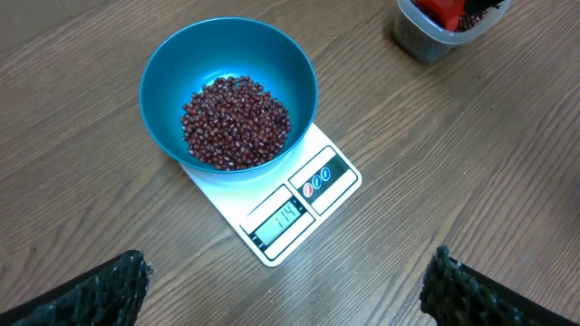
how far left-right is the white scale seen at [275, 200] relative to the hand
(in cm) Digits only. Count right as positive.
-1.8
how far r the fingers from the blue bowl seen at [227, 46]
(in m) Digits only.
0.293
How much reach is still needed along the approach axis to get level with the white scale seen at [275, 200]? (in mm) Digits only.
207
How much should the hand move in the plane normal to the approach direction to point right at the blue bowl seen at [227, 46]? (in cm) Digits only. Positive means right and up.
(-7.2, 4.6)
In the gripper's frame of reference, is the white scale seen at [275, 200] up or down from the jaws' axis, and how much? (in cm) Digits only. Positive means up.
-10.9
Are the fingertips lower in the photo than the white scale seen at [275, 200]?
yes
